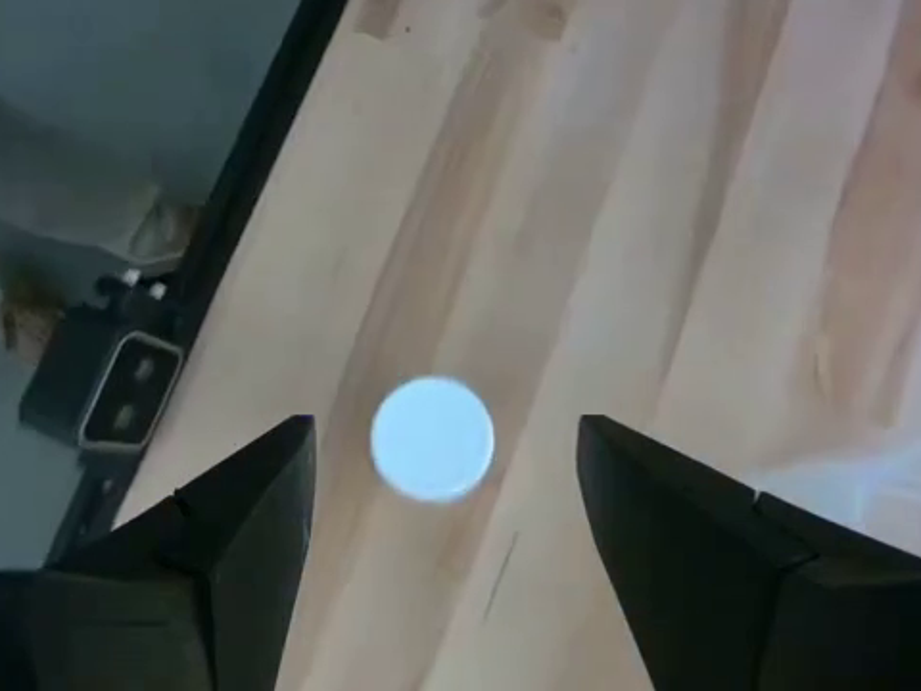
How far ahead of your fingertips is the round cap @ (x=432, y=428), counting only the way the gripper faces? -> 0.068 m
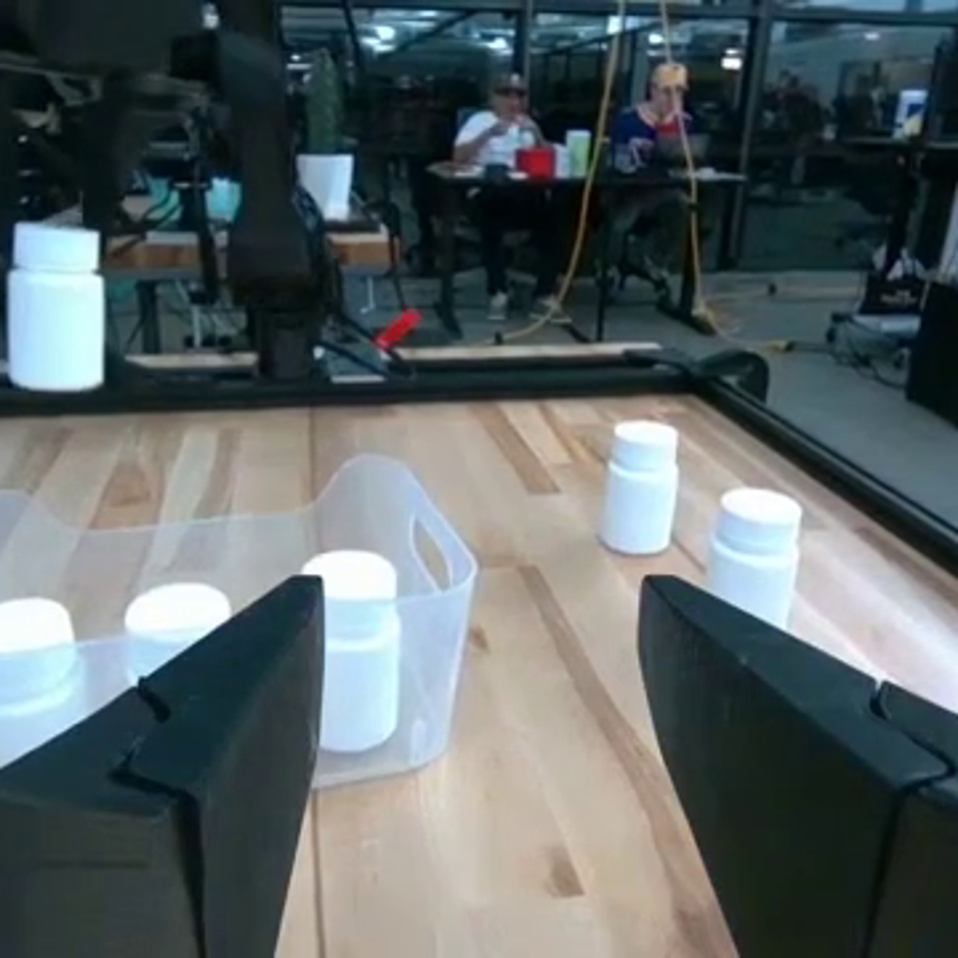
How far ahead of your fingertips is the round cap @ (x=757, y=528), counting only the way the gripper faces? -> 0.264 m
